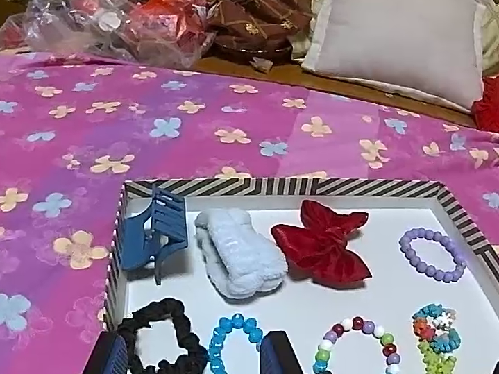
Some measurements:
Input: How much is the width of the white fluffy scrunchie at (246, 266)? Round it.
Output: 5 centimetres, roughly.
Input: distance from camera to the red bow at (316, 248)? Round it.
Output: The depth is 33 centimetres.
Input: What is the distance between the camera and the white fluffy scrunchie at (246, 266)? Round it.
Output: That's 30 centimetres.
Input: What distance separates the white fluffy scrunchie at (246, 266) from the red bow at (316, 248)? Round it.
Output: I get 7 centimetres.
